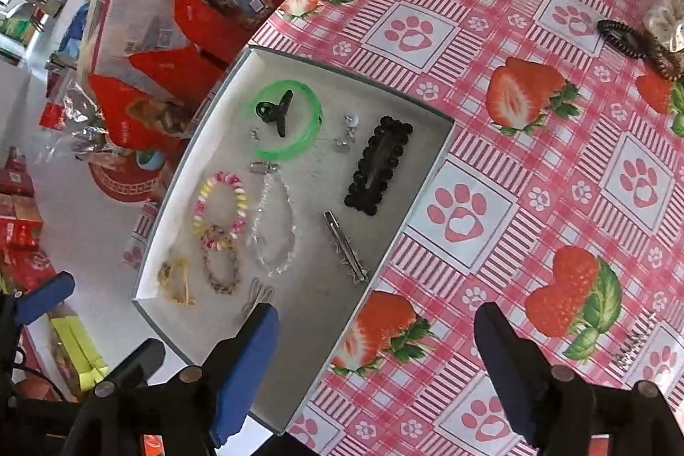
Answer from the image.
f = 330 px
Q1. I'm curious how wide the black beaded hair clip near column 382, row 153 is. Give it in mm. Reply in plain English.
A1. Side to side, the width of the black beaded hair clip near column 382, row 153 is about 28 millimeters.

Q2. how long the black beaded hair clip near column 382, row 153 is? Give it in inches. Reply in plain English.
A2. The physical length of the black beaded hair clip near column 382, row 153 comes to roughly 3.2 inches.

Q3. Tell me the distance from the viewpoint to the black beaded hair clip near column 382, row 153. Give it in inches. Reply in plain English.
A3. In camera coordinates, the black beaded hair clip near column 382, row 153 has a depth of 10.2 inches.

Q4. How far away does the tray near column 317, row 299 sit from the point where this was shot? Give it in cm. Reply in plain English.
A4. From where the picture was taken, the tray near column 317, row 299 is about 26.3 centimeters away.

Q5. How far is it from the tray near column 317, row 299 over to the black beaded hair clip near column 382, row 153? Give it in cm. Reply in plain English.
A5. A string stretched from the tray near column 317, row 299 to the black beaded hair clip near column 382, row 153 would measure 13.1 centimeters.

